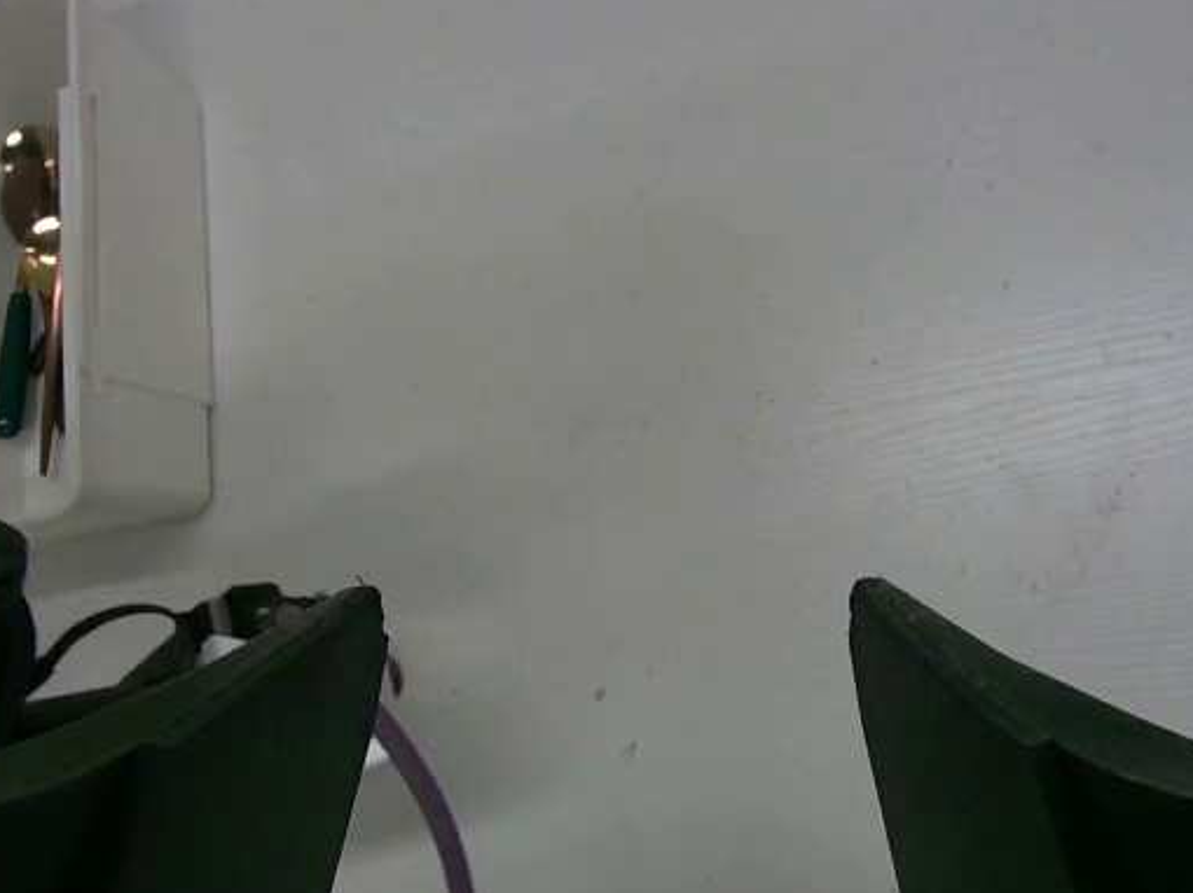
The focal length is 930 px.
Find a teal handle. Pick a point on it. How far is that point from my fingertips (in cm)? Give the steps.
Where the fingertips would meet: pixel (615, 603), depth ≈ 14.9 cm
Teal handle: pixel (10, 372), depth ≈ 49.4 cm
Ahead = object depth - fingertip depth = 49.4 - 14.9 = 34.5 cm
Right of the fingertips ≈ -33.9 cm
Down from the fingertips ≈ -7.9 cm
Total distance = sqrt(ahead^2 + right^2 + down^2) = sqrt(34.5^2 + (-33.9)^2 + (-7.9)^2) = 49.0 cm
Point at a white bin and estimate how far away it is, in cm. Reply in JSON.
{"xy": [132, 267], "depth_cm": 43.8}
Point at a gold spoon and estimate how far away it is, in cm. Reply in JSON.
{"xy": [24, 162], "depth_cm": 50.9}
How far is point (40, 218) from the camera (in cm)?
49.9
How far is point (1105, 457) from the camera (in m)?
0.353
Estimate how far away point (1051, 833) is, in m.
0.074
